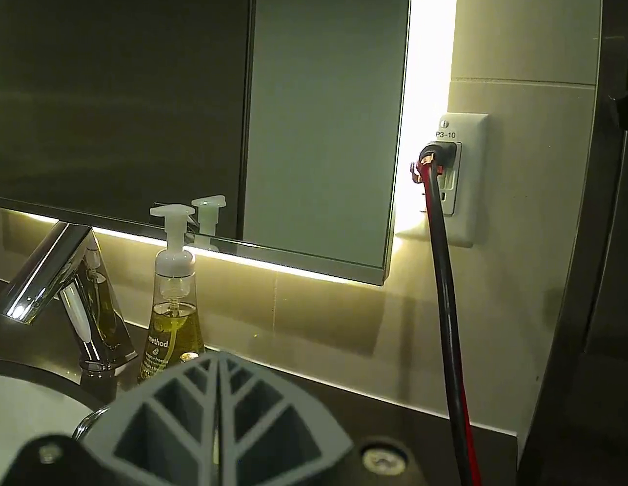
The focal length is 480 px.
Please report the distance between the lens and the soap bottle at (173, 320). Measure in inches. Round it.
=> 19 in from the camera.
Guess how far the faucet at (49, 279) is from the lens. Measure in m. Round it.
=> Close to 0.43 m.
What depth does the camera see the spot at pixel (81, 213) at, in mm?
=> About 561 mm.
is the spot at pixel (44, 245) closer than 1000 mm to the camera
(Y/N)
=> Y
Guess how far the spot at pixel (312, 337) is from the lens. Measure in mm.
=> Around 545 mm.
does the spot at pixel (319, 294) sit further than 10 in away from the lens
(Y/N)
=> Y
